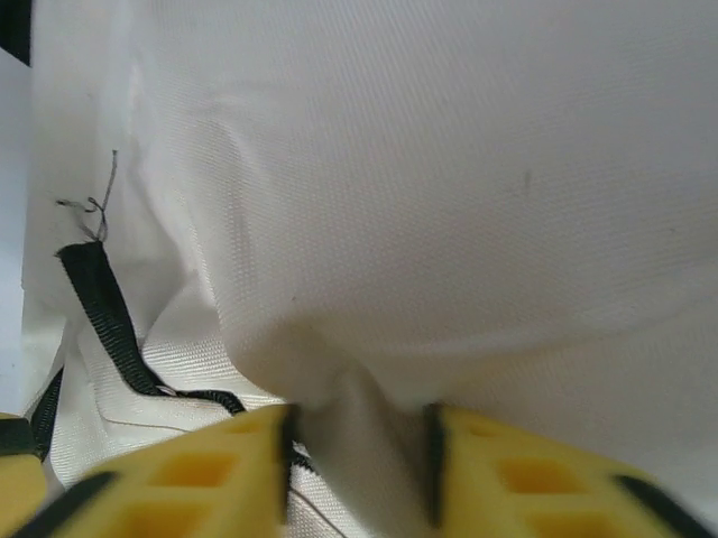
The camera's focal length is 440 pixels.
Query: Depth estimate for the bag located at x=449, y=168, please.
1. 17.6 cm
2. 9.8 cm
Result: 2.
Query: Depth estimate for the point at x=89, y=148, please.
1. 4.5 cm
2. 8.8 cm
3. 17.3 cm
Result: 3.
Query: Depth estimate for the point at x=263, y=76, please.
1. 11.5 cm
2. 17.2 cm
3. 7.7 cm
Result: 1.
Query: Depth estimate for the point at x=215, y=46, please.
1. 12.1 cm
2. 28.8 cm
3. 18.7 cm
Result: 1.
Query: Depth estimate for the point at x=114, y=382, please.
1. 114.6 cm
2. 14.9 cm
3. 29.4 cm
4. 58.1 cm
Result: 2.
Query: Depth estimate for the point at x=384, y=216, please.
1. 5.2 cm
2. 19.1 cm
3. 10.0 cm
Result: 3.
